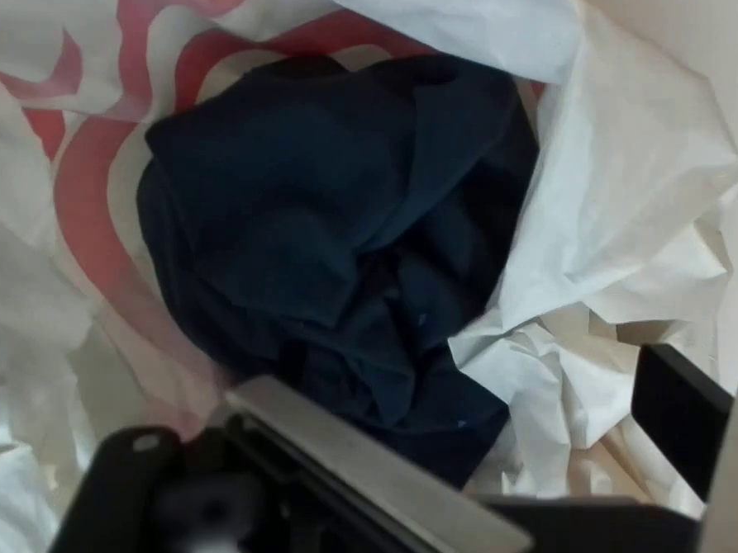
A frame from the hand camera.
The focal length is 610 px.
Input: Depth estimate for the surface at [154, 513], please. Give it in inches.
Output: Its depth is about 3.5 inches.
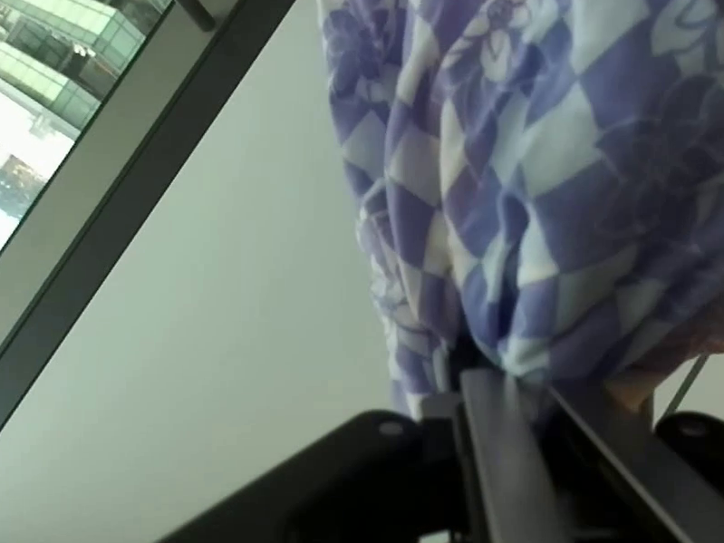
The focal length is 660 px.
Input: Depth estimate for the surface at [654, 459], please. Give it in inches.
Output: Its depth is about 4.1 inches.
